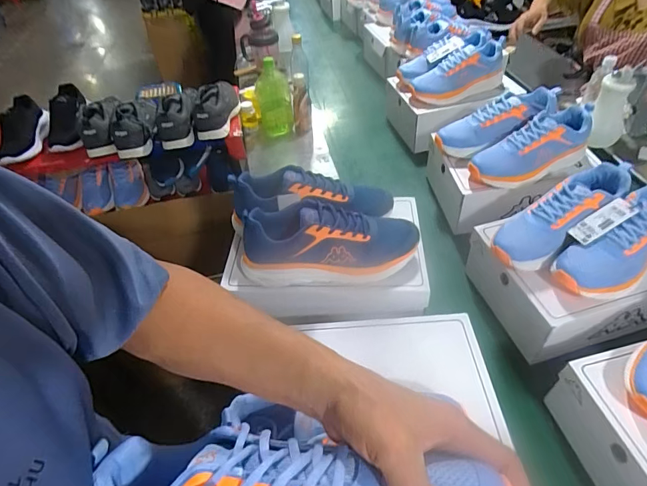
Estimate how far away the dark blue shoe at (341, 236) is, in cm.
67.4
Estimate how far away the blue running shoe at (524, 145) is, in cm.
85.7
